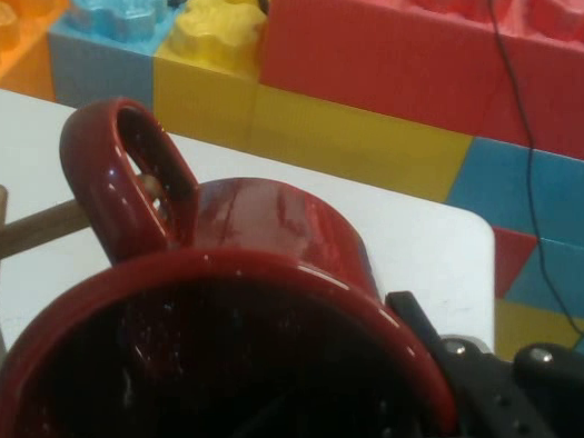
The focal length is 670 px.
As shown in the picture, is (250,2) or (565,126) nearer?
(565,126)

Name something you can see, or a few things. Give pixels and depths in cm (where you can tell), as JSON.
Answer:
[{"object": "wooden peg", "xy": [23, 229], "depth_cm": 19.3}, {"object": "red mug", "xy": [247, 319]}]

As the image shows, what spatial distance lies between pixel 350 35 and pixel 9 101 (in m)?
0.41

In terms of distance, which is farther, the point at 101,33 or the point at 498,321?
the point at 498,321

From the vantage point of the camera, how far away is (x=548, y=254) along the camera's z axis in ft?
3.49

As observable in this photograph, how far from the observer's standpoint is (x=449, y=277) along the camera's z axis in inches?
23.74

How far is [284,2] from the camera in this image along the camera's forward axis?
827 millimetres

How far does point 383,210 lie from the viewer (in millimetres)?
649

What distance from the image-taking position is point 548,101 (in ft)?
2.87

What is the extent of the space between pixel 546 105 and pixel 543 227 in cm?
22.4

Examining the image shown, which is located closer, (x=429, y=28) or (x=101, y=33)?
(x=429, y=28)

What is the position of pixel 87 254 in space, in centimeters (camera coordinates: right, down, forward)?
(-17.0, 2.9, 55.6)

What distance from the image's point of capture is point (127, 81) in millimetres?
951

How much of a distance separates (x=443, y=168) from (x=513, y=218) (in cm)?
14.4

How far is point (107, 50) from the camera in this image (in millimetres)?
922

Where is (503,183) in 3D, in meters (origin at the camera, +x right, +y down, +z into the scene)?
(0.301, -0.050, 0.975)

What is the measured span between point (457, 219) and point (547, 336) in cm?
66.1

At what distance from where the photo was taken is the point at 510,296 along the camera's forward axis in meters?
1.15
